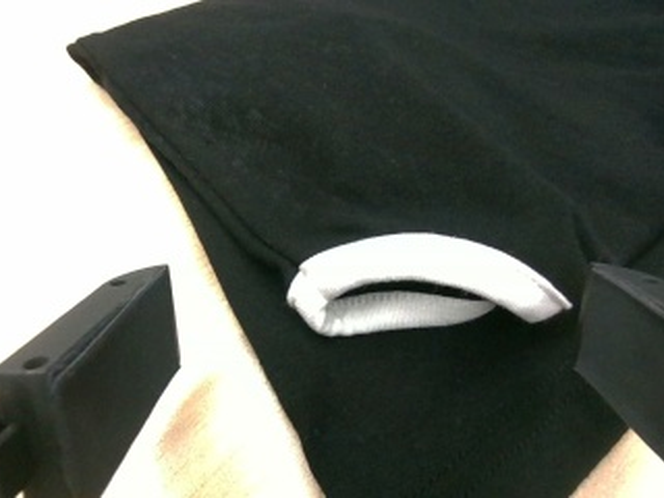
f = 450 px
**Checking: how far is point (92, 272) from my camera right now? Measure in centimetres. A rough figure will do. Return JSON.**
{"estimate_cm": 14}

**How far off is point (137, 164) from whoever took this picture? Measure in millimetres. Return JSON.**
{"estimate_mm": 160}

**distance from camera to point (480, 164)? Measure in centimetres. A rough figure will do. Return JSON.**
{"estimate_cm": 16}

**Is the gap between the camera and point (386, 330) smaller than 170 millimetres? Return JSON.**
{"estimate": true}

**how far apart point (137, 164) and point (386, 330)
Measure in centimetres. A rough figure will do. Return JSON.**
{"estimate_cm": 11}

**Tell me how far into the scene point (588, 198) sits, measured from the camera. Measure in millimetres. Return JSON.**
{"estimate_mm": 159}

